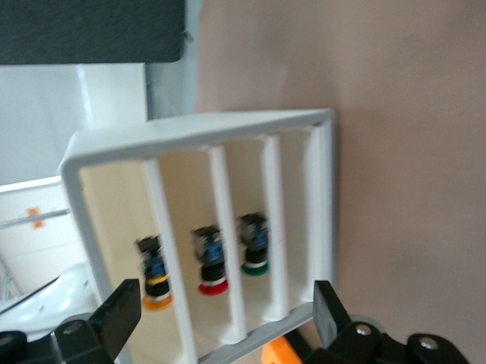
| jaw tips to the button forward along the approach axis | 16.2 cm |
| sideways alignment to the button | left 9.0 cm |
